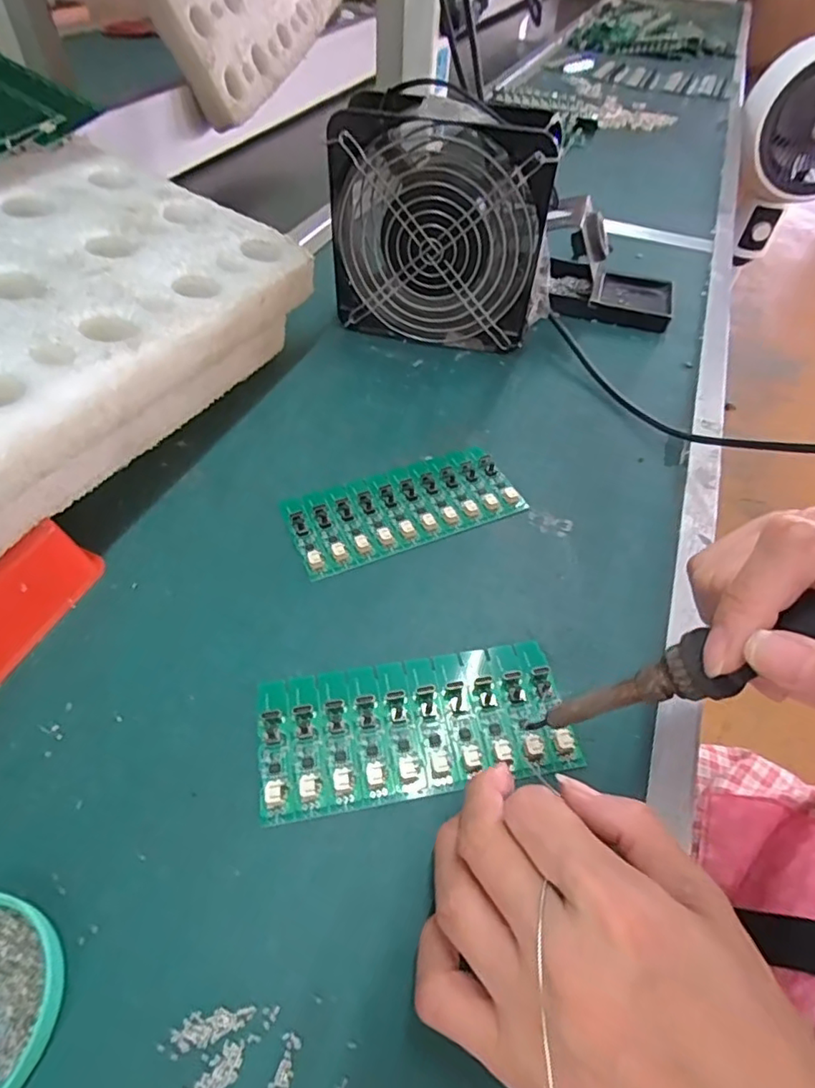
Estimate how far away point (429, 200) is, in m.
0.396
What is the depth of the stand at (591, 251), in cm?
49.6
